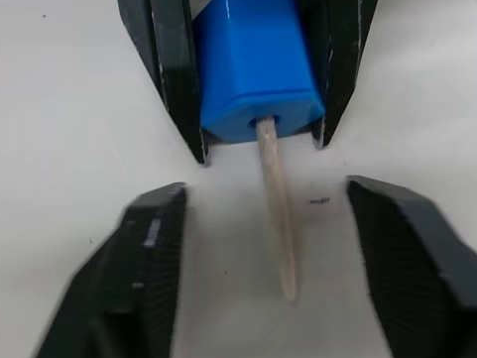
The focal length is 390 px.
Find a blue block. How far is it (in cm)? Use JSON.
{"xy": [254, 63], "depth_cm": 8.8}
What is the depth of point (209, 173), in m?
0.106
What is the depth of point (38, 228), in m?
0.103
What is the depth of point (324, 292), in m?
0.095
